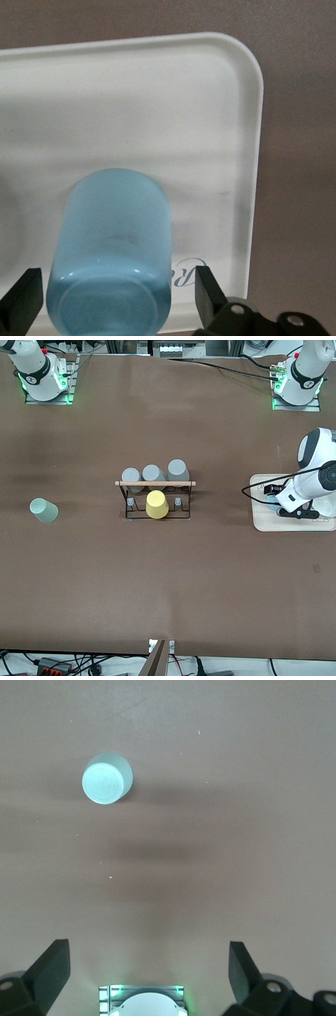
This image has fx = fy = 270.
### Ignoring left-right and up-down, how far ahead of the fingers along the gripper's axis is the beige tray at pixel column 212, row 83? Roughly is fine.
10 millimeters

### right shift needed to reach the beige tray at pixel column 212, row 83?
Yes

### The light blue cup at pixel column 110, row 252: how do the jaws need to move on all three axes to get there? Roughly is fine.
1 millimeter to the left; 32 millimeters up; 46 millimeters back

